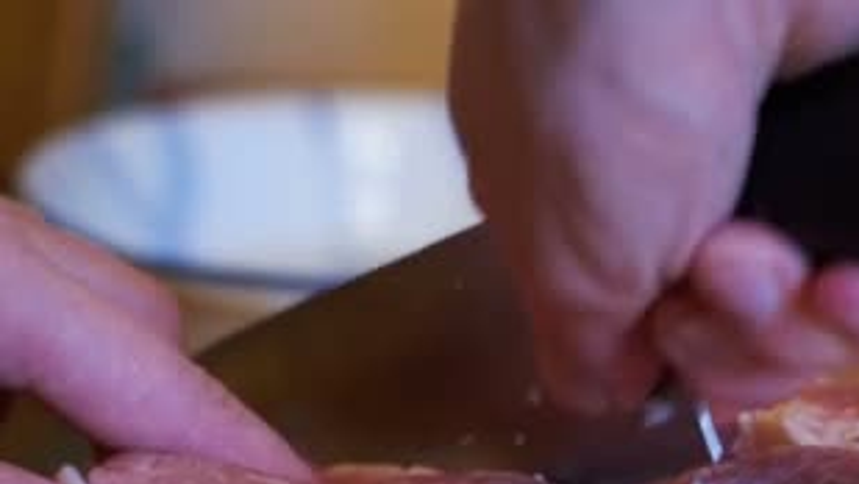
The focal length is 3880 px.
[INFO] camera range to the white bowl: 1.12 metres
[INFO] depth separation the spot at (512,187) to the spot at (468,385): 0.12 metres
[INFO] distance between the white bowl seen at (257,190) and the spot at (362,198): 0.03 metres
